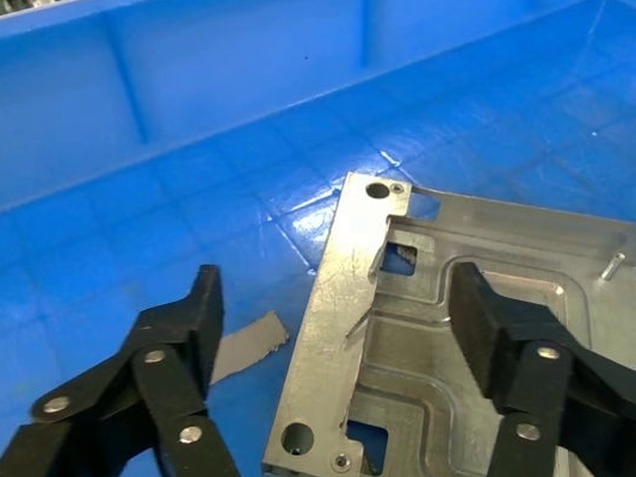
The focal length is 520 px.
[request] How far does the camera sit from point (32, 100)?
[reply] About 19.7 centimetres.
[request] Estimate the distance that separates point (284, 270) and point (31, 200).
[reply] About 11.6 centimetres.
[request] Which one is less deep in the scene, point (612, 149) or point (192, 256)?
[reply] Point (192, 256).
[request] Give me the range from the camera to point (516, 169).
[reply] About 24.7 centimetres.
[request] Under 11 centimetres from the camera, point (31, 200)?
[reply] No.
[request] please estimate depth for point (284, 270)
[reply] About 20.3 centimetres.
